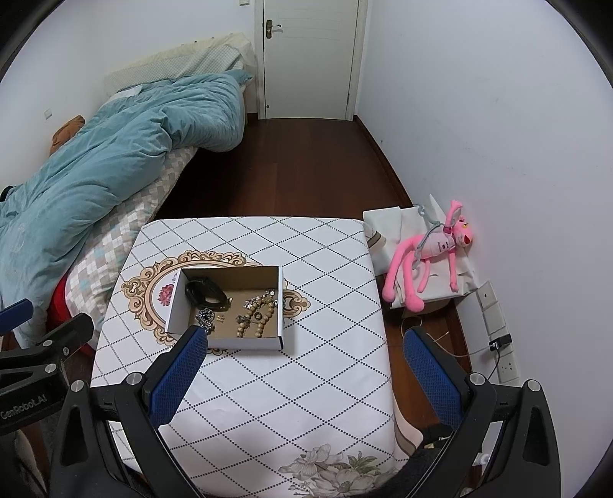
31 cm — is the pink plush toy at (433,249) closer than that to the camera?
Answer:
No
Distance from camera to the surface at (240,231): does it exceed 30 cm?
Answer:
Yes
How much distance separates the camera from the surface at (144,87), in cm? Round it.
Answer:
Approximately 130 cm.
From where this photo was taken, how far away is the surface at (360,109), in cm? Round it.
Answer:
It's roughly 182 cm from the lens.
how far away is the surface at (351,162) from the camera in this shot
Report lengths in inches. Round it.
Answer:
About 60 in from the camera.
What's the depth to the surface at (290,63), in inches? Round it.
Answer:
Its depth is about 60 in.
